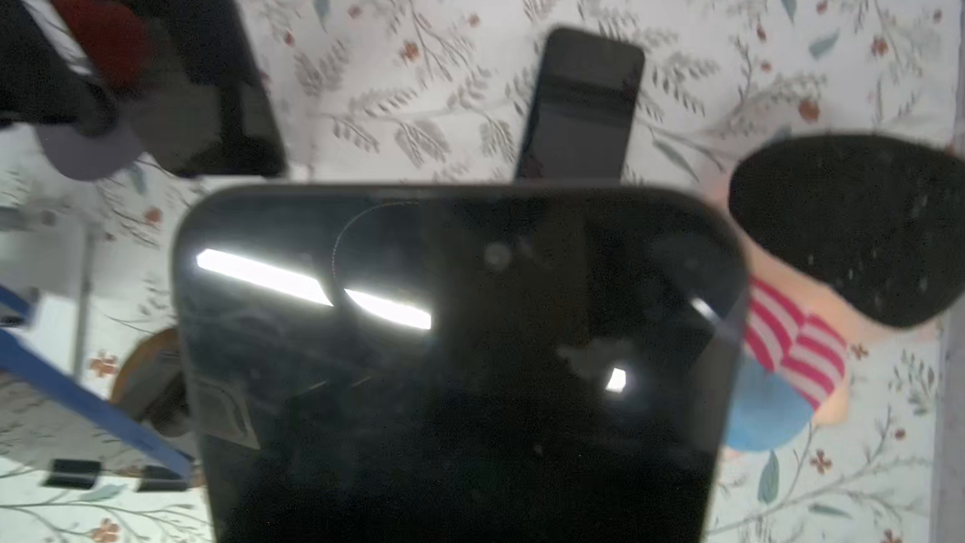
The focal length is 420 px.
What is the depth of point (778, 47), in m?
0.31
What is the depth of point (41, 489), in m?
0.26
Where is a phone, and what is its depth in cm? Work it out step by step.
Position in the image: (590, 75)
Endpoints: (533, 101), (631, 123)
Apparent size = √((631 − 533)² + (123 − 101)²) = 100 px
True size ≈ 6.9 cm
Depth = focal length × true size ÷ apparent size = 420 × 6.9 ÷ 100 = 29.0 cm
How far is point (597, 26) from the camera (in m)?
0.30
